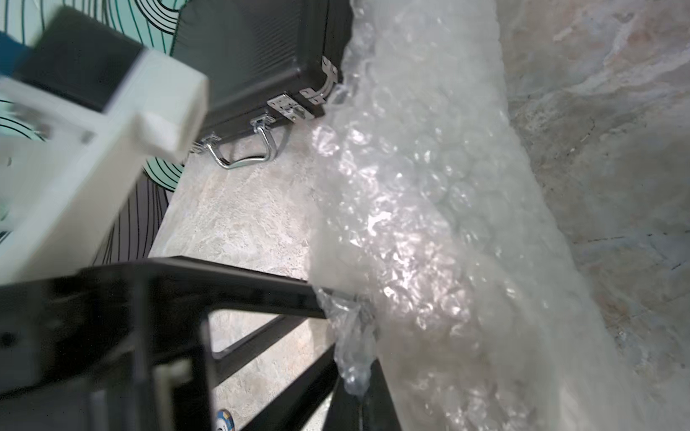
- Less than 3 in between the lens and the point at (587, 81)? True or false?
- false
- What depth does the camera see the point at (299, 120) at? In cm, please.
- about 29.4 cm
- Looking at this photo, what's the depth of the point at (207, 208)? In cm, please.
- about 39.9 cm
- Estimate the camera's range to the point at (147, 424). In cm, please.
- about 6.3 cm
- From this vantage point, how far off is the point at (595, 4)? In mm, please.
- about 175 mm
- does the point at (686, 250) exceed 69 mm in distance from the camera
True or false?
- true
